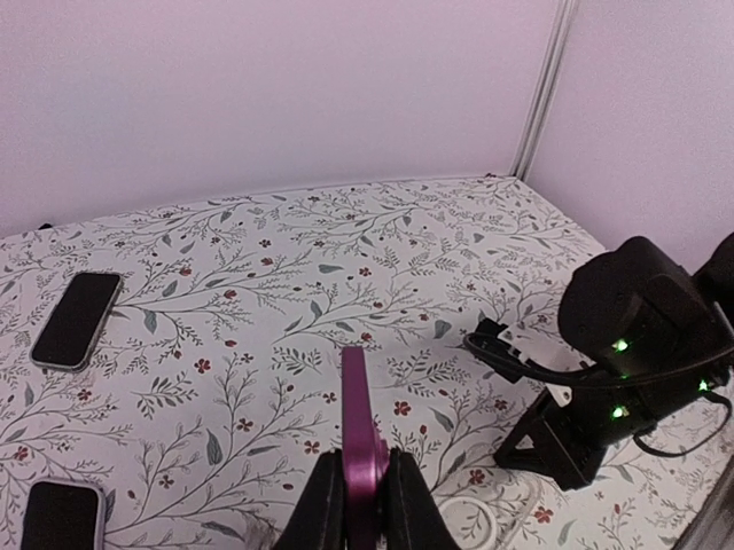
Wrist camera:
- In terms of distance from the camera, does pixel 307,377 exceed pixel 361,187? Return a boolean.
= false
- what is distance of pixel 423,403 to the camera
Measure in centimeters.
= 35.9
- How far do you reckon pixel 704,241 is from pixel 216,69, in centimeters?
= 83.9
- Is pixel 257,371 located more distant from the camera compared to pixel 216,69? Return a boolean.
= false
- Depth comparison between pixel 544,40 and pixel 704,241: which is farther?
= pixel 544,40
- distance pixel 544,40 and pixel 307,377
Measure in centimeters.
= 80.4
